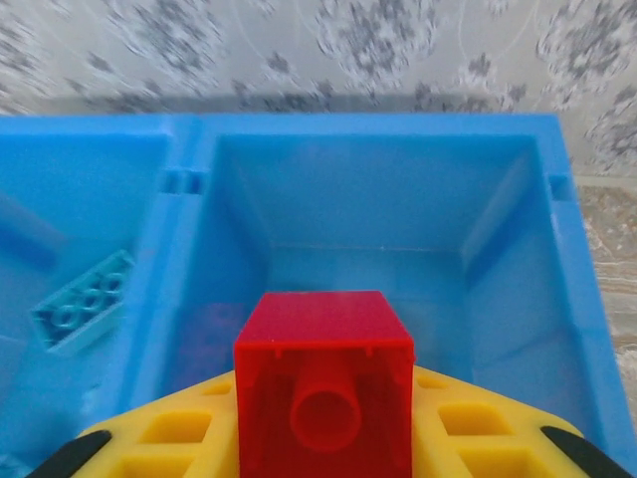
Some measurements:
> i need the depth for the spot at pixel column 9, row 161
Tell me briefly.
0.195 m.
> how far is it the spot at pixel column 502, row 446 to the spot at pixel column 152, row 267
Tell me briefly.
0.124 m or so.
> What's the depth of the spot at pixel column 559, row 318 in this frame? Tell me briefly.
The depth is 0.132 m.
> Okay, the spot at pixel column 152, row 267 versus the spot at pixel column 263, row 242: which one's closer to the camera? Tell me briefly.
The spot at pixel column 152, row 267 is nearer the lens.
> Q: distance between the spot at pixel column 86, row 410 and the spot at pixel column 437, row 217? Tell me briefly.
My estimate is 0.231 m.
